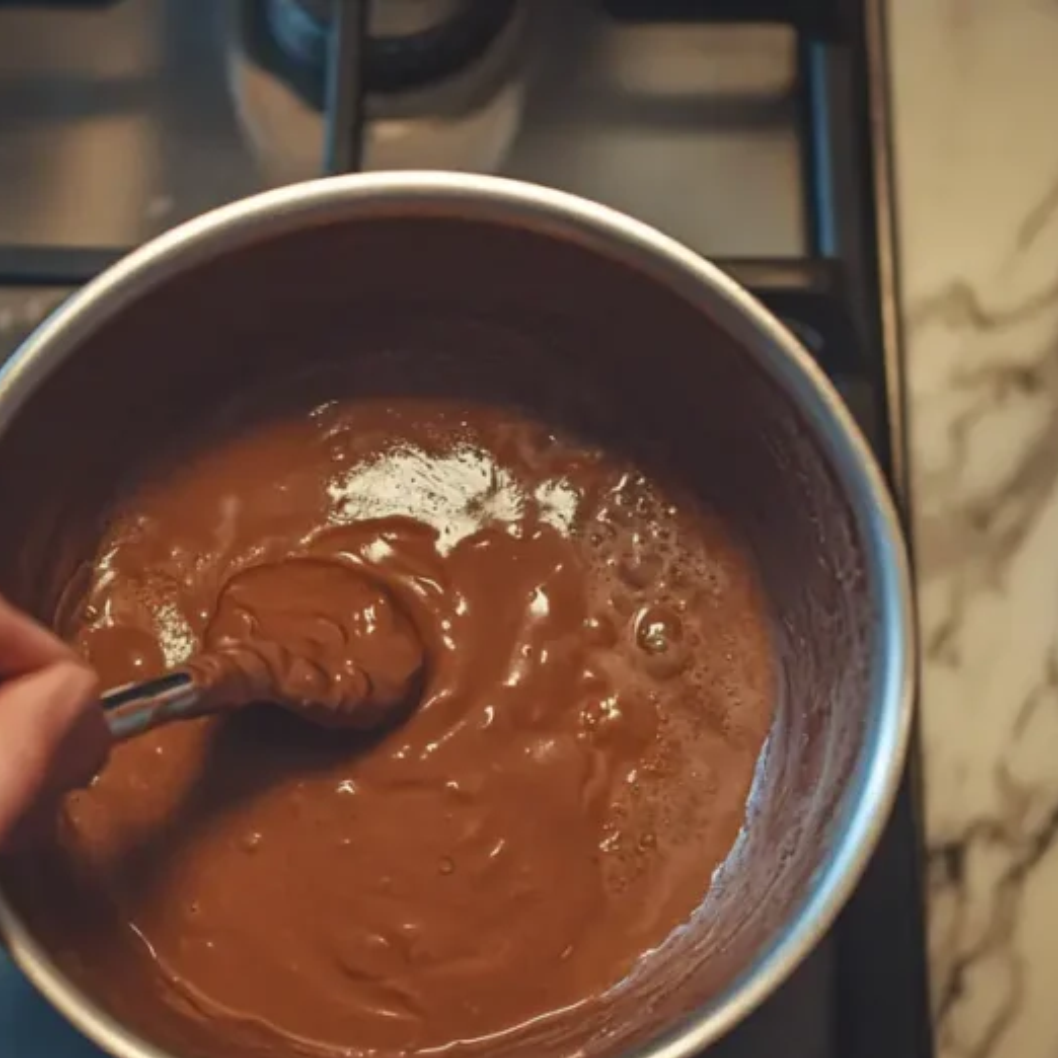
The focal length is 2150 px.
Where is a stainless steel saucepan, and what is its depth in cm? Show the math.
Pixel: (625, 371)
Edge pixels: (126, 256), (882, 819)
Span in pixels = √((882 − 126)² + (819 − 256)²) = 943 px
Physical span ≈ 17.5 cm
Distance from the camera = focal length × physical span ÷ span in pixels = 2150 × 17.5 ÷ 943 = 39.9 cm
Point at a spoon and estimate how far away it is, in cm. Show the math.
Pixel: (286, 655)
Edge pixels: (104, 696), (416, 629)
Span in pixels = √((416 − 104)² + (696 − 629)²) = 319 px
Physical span ≈ 6.2 cm
Distance from the camera = focal length × physical span ÷ span in pixels = 2150 × 6.2 ÷ 319 = 41.8 cm
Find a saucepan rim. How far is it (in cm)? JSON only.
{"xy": [789, 380], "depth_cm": 37.7}
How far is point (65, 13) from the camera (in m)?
0.461
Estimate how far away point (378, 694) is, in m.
0.420
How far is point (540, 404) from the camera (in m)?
0.450
